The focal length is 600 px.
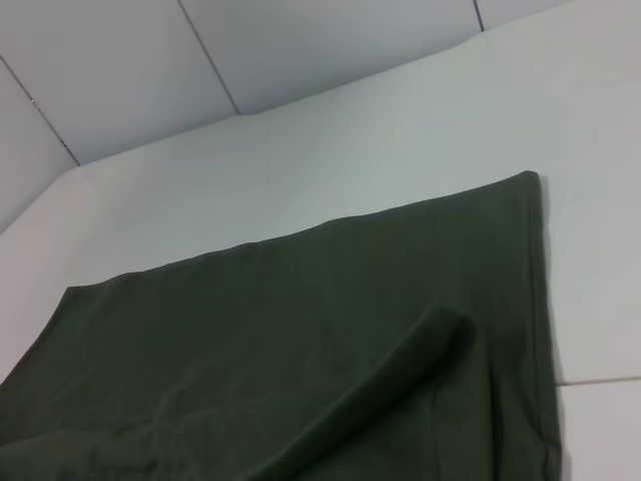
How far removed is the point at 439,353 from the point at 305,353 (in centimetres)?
12.1

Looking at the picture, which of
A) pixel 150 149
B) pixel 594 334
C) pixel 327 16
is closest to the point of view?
pixel 594 334

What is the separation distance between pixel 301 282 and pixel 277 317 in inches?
1.62

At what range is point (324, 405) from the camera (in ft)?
1.26

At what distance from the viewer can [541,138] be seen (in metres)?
0.54

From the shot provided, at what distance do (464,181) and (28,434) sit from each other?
16.65 inches

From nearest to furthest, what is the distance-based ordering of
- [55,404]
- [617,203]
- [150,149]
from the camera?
[617,203] < [55,404] < [150,149]

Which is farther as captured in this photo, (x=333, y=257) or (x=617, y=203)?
(x=333, y=257)

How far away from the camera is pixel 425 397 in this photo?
1.126ft

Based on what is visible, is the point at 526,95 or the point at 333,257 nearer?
the point at 333,257

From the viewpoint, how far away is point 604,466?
0.932ft

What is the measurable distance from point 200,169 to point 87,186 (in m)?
0.27

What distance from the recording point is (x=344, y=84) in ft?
2.88

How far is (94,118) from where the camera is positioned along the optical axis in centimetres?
103.5

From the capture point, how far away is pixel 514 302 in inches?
15.29

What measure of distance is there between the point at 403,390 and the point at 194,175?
1.841 feet

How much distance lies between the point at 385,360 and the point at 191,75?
0.71 meters

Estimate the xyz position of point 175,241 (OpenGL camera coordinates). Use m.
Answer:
(-0.171, 0.002, -0.689)

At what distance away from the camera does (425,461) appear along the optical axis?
317mm

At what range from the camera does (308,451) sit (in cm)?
34.2

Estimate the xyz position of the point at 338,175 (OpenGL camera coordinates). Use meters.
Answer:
(0.012, 0.071, -0.646)

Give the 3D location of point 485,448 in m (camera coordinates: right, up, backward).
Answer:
(0.079, -0.103, -0.305)

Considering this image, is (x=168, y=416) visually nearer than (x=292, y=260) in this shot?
Yes
